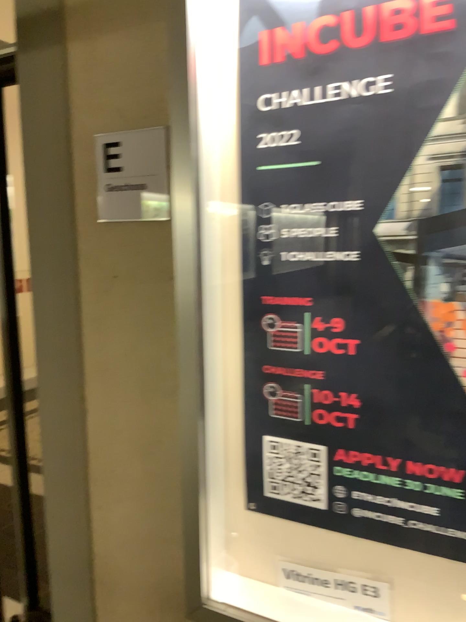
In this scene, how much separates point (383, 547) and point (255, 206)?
743 mm

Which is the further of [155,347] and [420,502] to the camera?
[155,347]

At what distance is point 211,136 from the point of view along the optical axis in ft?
3.57

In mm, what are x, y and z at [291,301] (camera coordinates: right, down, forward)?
(123, -6, 1082)

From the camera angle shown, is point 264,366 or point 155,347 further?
point 155,347

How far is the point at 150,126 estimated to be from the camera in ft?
4.03

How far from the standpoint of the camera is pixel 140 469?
1.37 meters

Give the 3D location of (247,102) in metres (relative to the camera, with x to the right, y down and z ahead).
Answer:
(0.03, -0.41, 1.07)

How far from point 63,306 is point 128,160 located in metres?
0.44

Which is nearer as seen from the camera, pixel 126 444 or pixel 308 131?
pixel 308 131

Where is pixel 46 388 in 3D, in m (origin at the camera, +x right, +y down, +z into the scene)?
(-0.53, 0.24, 1.48)

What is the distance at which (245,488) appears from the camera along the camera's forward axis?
118 cm

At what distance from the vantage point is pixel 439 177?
3.01 ft

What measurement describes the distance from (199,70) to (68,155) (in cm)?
50

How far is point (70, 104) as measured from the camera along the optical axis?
4.35 feet

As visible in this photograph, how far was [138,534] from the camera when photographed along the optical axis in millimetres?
1404

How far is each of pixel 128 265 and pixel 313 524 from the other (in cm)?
74

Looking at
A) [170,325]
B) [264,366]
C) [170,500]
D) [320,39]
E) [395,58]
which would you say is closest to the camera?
[395,58]

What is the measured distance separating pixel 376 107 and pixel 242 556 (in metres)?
1.01

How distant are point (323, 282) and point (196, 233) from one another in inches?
10.6

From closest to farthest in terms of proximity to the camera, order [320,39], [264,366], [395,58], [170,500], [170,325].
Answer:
[395,58] → [320,39] → [264,366] → [170,325] → [170,500]

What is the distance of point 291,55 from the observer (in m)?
1.02

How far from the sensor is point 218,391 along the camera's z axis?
3.89ft
